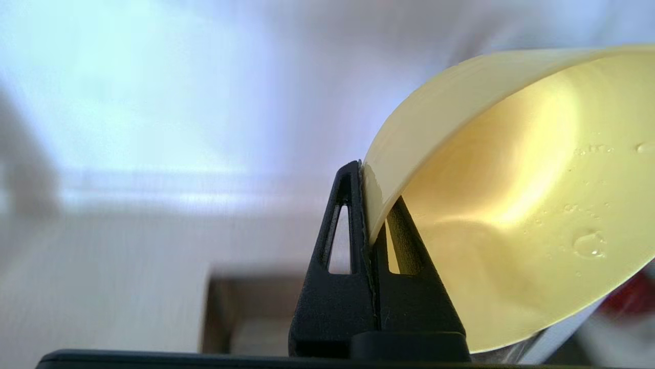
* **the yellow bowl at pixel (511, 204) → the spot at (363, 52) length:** 24 cm
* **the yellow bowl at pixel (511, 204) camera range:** 16 cm
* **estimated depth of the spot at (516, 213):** 16 cm
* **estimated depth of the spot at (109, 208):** 43 cm
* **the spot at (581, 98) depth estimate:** 13 cm
